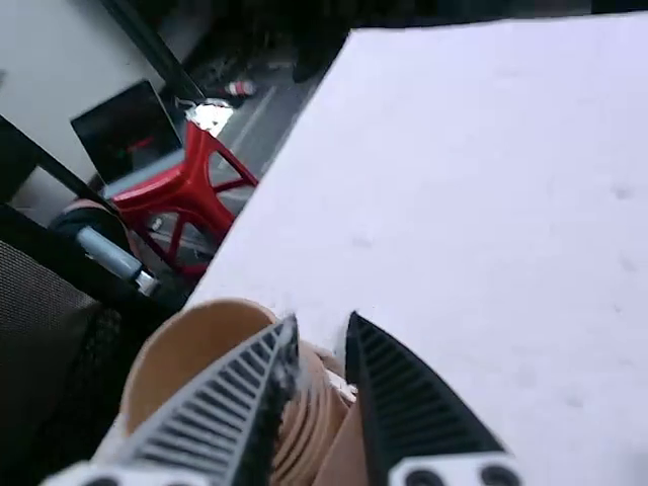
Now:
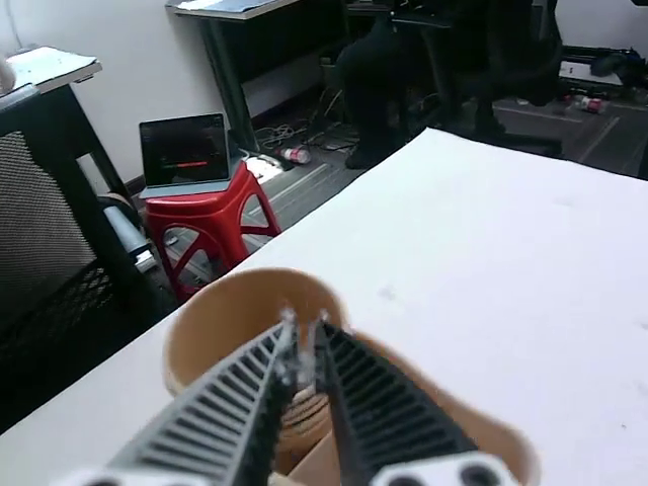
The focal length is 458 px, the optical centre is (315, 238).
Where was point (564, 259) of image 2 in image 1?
[533, 141]
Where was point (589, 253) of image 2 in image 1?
[557, 124]
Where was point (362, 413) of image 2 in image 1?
on the gripper
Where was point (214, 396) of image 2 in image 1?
on the gripper
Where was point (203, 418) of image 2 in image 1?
on the gripper
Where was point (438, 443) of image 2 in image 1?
on the gripper
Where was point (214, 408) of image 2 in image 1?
on the gripper
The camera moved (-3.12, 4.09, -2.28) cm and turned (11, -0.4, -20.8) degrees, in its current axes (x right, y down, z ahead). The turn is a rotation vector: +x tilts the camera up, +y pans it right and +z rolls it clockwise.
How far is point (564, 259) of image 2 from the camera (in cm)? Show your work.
In image 1: (533, 141)
Lens distortion: small
Without the rotation = (533, 141) rotated by (-11, 0.4, 20.8) degrees = (540, 312)
Parallax in y = 312 - 259 = 53 px
Pixels from centre = 312 - 238 = 74 px
Depth = (focal length · move down - pixels from centre · move ahead) / parallax = (458 · 4.09 - 74 · (-2.28)) / 53 = (1873.22 - (-168.72)) / 53 = 2041.94 / 53 = 38.5 cm
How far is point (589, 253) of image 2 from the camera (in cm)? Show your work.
In image 1: (557, 124)
Lens distortion: small
Without the rotation = (557, 124) rotated by (-11, 0.4, 20.8) degrees = (567, 304)
Parallax in y = 304 - 253 = 51 px
Pixels from centre = 304 - 238 = 66 px
Depth = (focal length · move down - pixels from centre · move ahead) / parallax = (458 · 4.09 - 66 · (-2.28)) / 51 = (1873.22 - (-150.48)) / 51 = 2023.7 / 51 = 39.7 cm
